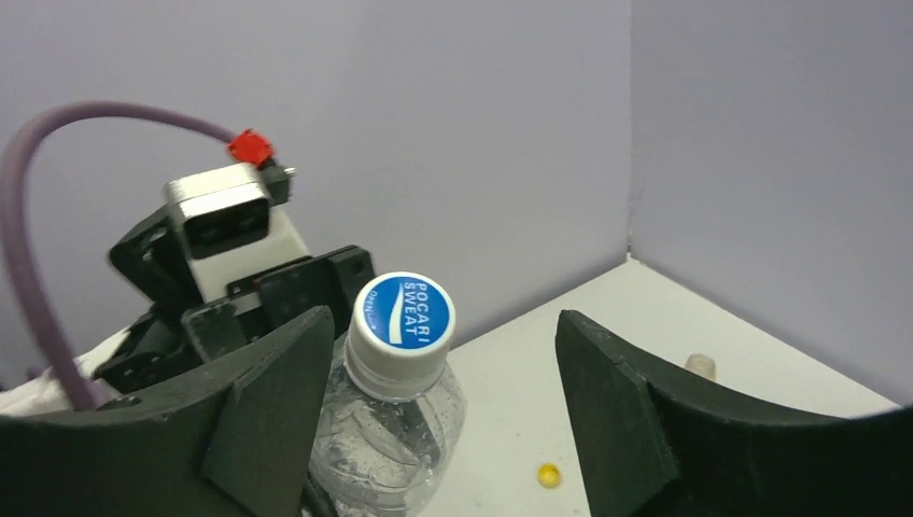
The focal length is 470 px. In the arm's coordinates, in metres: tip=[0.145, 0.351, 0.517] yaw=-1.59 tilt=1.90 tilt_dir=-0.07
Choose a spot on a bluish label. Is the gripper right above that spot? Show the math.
Bluish label: pixel (407, 311)
Going straight down, the gripper lands at: (443, 315)
Gap right in the picture ~ -0.008 m
Gap up in the picture ~ -0.013 m
Picture right, in the arm's axes = (cos(yaw), sin(yaw)) = (cos(-1.59), sin(-1.59)) = (-0.019, -1.000)
Picture up, in the arm's axes = (-sin(yaw), cos(yaw)) = (1.000, -0.019)
Move = gap right * picture right + gap up * picture up = -0.008 * (-0.019, -1.000) + (-0.013) * (1.000, -0.019) = (-0.013, 0.008) m
New position = tip + move = (0.145, 0.351) + (-0.013, 0.008) = (0.132, 0.359) m
Distance to move = sqrt((-0.013)**2 + 0.008**2) = 0.015 m
Lined up (within 0.02 m)? 0.015 < 0.02, so yes
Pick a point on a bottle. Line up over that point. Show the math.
Bottle: pixel (394, 403)
Going straight down, the gripper lands at: (443, 315)
Gap right in the picture ~ -0.021 m
Gap up in the picture ~ -0.010 m
Picture right, in the arm's axes = (cos(yaw), sin(yaw)) = (cos(-1.59), sin(-1.59)) = (-0.019, -1.000)
Picture up, in the arm's axes = (-sin(yaw), cos(yaw)) = (1.000, -0.019)
Move = gap right * picture right + gap up * picture up = -0.021 * (-0.019, -1.000) + (-0.010) * (1.000, -0.019) = (-0.010, 0.021) m
New position = tip + move = (0.145, 0.351) + (-0.010, 0.021) = (0.135, 0.372) m
Distance to move = sqrt((-0.010)**2 + 0.021**2) = 0.023 m
Already lined up (within 0.02 m)? 0.023 >= 0.02, so no
